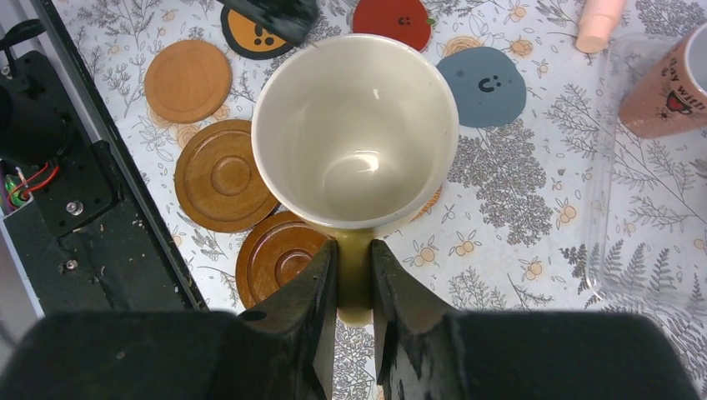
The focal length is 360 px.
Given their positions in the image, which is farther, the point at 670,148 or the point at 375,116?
the point at 670,148

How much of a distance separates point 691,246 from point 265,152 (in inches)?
14.52

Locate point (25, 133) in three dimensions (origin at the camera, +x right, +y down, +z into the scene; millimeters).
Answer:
(-295, -63, 318)

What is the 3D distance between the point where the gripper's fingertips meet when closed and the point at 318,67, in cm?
7.8

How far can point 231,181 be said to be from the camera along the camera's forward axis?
343mm

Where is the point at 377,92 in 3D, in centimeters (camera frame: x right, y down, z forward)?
(0.9, -5.0, 16.2)

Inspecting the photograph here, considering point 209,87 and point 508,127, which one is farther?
point 209,87

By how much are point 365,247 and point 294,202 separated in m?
0.03

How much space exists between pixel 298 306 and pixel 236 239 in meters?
0.28

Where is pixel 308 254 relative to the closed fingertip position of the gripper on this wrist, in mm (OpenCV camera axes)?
(-43, 27, 175)

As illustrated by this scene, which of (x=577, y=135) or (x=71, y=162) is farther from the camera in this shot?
(x=71, y=162)

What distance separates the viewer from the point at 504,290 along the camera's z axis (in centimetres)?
31.3

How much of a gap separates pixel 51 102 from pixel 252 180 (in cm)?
23.7

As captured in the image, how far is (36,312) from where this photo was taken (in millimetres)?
339

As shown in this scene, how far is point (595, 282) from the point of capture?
1.012ft

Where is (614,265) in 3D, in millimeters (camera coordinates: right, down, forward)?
(223, 53, 309)

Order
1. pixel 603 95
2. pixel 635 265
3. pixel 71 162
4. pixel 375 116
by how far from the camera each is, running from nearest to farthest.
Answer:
1. pixel 375 116
2. pixel 635 265
3. pixel 603 95
4. pixel 71 162

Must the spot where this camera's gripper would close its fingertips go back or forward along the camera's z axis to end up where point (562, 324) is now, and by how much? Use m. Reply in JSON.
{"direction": "back", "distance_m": 0.116}

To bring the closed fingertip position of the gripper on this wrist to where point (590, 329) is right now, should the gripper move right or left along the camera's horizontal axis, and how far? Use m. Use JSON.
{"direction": "right", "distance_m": 0.022}

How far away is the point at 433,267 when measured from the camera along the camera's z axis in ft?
1.05

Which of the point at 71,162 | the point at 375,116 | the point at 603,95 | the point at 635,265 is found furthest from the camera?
the point at 71,162

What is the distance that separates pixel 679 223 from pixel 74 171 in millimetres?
565

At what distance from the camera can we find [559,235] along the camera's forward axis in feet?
1.04

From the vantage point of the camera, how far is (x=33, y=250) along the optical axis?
34.8 centimetres

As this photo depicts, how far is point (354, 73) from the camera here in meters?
0.16

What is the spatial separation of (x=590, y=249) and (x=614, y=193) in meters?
0.06

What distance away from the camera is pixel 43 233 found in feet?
1.15
